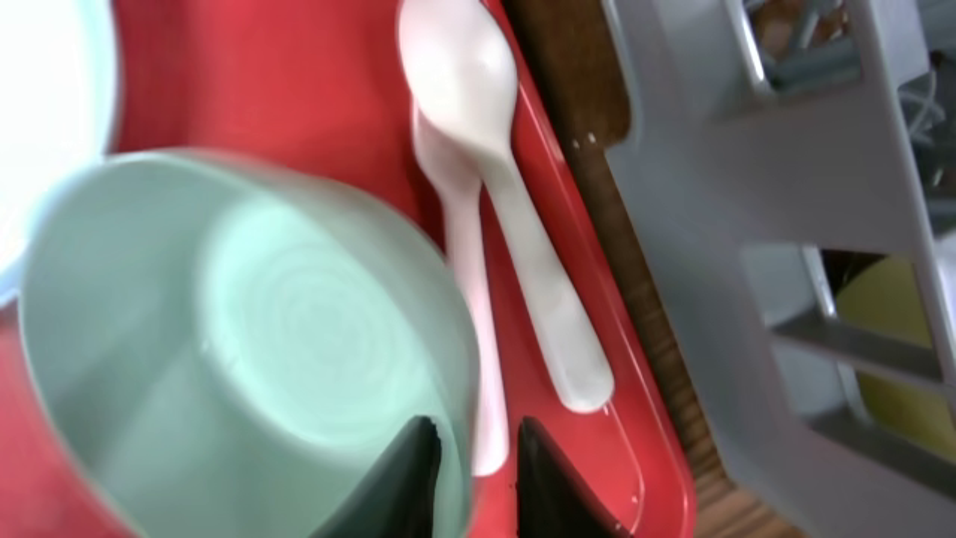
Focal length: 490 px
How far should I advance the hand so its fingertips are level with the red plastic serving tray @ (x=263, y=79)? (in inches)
around 3.8 inches

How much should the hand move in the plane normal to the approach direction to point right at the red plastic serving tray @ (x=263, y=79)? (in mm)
left: 70 millimeters; up: 59 millimeters

